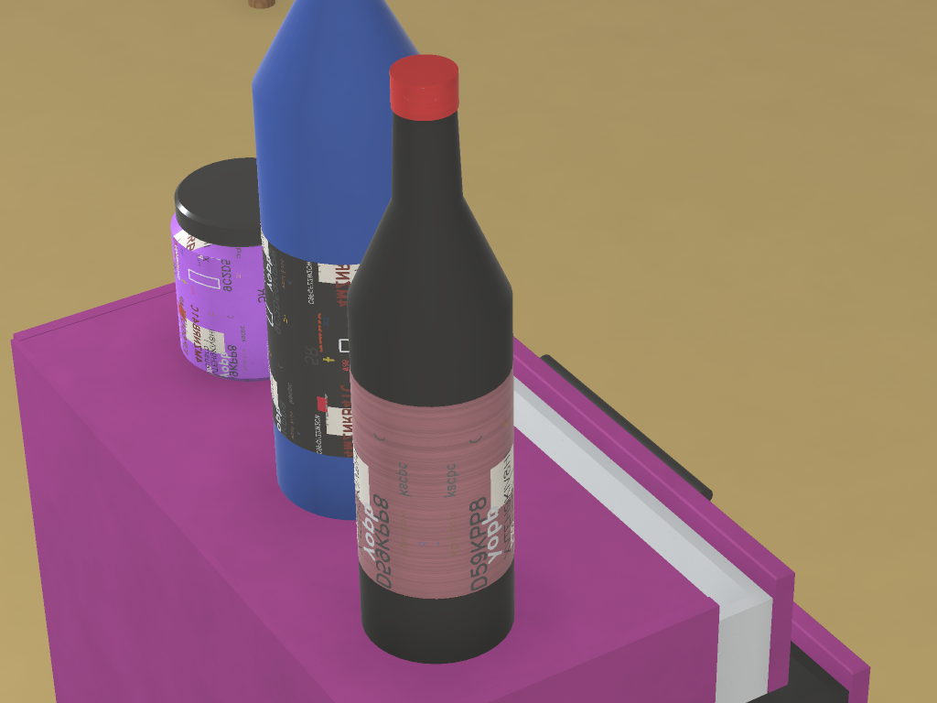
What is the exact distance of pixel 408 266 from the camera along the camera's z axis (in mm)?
1201

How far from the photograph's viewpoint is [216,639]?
1.40 meters

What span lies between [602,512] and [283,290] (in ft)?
0.68

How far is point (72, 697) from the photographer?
1668mm

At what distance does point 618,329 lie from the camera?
7.285 feet

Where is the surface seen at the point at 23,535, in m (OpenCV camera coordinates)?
(-0.328, 0.136, 1.995)

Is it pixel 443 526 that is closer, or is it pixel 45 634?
pixel 443 526

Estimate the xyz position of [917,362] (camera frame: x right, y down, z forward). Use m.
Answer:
(0.360, 0.008, 2.173)

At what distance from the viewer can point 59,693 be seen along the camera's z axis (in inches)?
66.58

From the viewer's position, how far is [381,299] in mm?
1209

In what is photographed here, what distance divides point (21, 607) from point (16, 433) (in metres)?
0.22

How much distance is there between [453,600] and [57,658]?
463mm

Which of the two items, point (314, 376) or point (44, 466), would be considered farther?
point (44, 466)

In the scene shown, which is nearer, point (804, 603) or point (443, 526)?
point (443, 526)

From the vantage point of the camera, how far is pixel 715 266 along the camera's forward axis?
7.547 feet

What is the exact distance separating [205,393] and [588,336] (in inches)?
29.45

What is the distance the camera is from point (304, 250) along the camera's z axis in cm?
132.1

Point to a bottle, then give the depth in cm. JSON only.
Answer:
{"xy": [432, 396], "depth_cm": 122.1}
